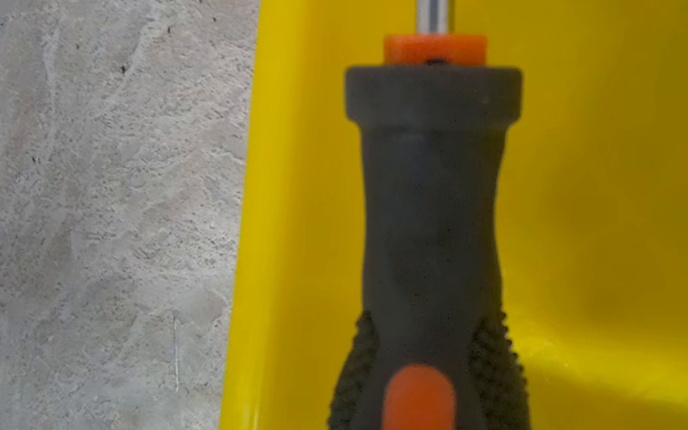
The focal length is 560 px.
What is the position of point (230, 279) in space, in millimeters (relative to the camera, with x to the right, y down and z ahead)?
(-38, 20, 216)

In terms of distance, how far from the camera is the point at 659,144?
0.13 metres

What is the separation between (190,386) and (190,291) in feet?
0.11

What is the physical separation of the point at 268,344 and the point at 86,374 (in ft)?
0.58

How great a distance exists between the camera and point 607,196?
13.5cm

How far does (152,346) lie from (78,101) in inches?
3.79

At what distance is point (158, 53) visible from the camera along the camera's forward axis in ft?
0.73

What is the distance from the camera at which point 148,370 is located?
0.795ft

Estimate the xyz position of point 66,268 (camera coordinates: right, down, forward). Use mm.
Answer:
(-110, 18, 261)

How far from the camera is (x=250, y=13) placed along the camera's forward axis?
0.20 meters

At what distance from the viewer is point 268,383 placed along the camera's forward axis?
11.3 cm

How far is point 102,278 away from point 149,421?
2.15 inches

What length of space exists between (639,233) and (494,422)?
3.41 inches

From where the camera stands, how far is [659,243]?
13.1 cm

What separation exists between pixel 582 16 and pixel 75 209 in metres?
0.21

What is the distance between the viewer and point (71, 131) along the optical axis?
9.90 inches

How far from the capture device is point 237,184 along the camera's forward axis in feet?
0.69

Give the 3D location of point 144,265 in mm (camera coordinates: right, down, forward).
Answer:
(-73, 16, 237)
